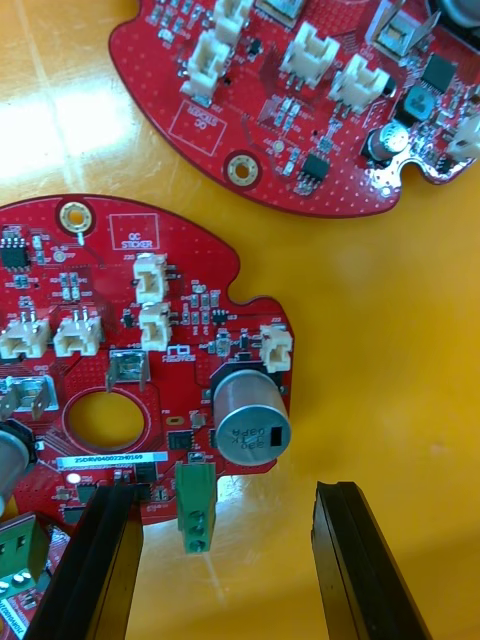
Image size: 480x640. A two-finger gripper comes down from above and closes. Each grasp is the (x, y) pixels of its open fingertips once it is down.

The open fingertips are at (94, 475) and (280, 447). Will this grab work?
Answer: No

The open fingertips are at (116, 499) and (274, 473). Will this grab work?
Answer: Yes

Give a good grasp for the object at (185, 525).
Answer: [[135, 505], [259, 483]]

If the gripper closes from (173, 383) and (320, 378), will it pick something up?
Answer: Yes

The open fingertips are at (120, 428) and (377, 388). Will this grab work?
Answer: Yes

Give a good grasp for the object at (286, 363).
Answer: [[164, 384], [329, 378]]

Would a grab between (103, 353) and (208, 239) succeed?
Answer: No

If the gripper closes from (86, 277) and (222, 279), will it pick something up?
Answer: Yes

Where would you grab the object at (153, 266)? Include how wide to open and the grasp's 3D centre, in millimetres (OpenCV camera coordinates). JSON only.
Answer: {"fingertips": [[91, 263], [200, 340]], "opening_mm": 28, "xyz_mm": [-17, -1, 84]}

